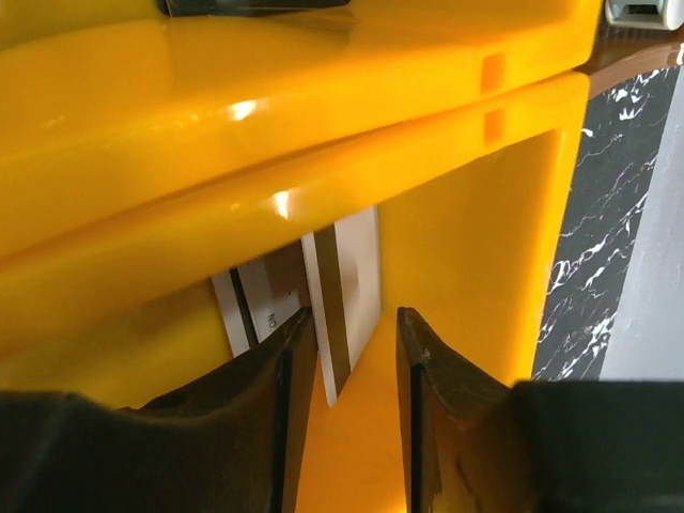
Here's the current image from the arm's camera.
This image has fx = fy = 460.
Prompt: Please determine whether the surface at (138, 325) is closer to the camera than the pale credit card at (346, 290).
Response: yes

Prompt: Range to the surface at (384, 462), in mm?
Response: roughly 157 millimetres

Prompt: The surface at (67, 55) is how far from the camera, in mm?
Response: roughly 81 millimetres

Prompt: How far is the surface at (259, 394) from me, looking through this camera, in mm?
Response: roughly 89 millimetres

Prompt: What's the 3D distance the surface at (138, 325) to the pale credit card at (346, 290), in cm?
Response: roughly 6.9 centimetres

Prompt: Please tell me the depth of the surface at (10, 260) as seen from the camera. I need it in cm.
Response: roughly 5.0 centimetres

